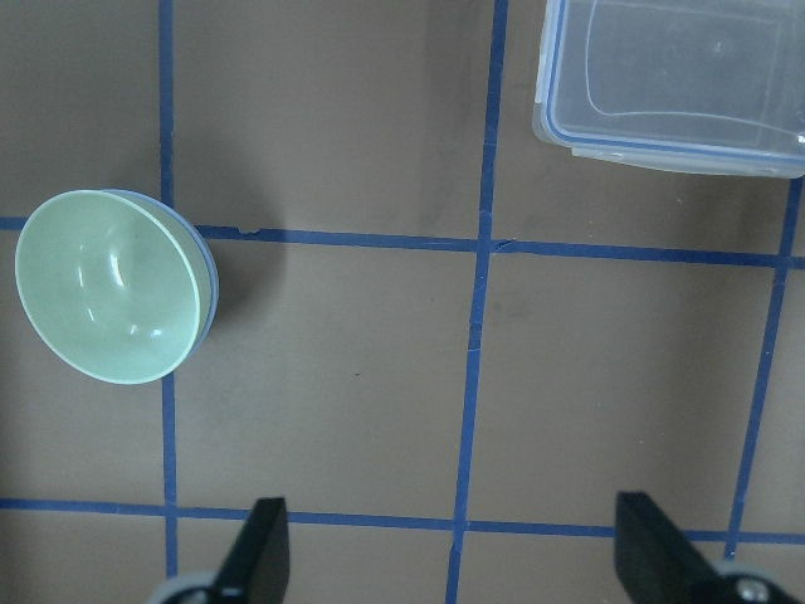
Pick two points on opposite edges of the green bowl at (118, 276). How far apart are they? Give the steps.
Physical size ≈ 13.4 cm
Opposite edges: (18, 286), (216, 286)
Apparent size = 216 - 18 = 198 px
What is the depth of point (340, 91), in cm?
43.1
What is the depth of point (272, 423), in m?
0.48
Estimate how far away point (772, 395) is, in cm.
47.5
